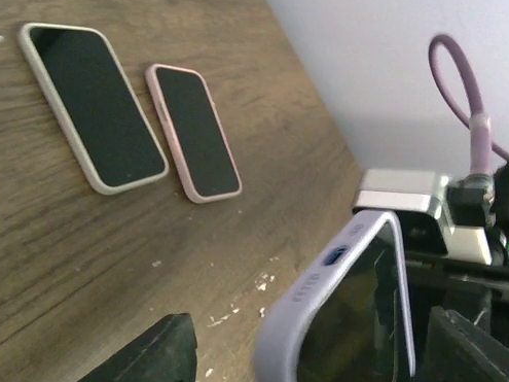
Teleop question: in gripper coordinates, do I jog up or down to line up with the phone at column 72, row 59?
up
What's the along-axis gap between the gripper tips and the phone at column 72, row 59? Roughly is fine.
approximately 11 in
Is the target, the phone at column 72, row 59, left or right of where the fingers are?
left
